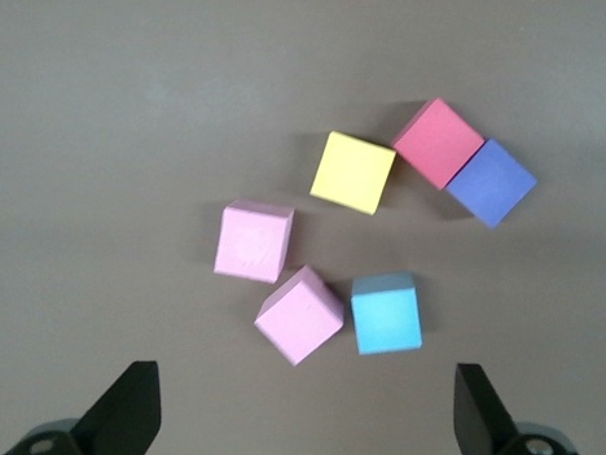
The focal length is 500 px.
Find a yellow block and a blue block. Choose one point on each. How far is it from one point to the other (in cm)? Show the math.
Yellow block: at (352, 171), depth ≈ 46.3 cm
Blue block: at (493, 183), depth ≈ 46.2 cm
Difference across the image ≈ 13.0 cm
Depth difference = 46.3 - 46.2 = 0.1 cm
Distance = √(difference across the image² + depth difference²) = √(13.0² + 0.1²) = 13.0 cm
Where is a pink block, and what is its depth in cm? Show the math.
Position in the image: (435, 141)
Edge pixels: (412, 119), (463, 165)
Apparent span = √((463 - 412)² + (165 - 119)²) = 69 px
True span ≈ 6.3 cm
Depth = focal length · true span / apparent span = 500 · 6.3 / 69 = 45.7 cm
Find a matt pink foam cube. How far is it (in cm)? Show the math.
Position in the image: (254, 232)
Edge pixels: (220, 234), (287, 246)
Apparent span = √((287 - 220)² + (246 - 234)²) = 68 px
True span ≈ 6.4 cm
Depth = focal length · true span / apparent span = 500 · 6.4 / 68 = 47.1 cm
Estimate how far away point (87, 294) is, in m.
0.551
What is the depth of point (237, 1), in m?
0.500
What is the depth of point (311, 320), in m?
0.487
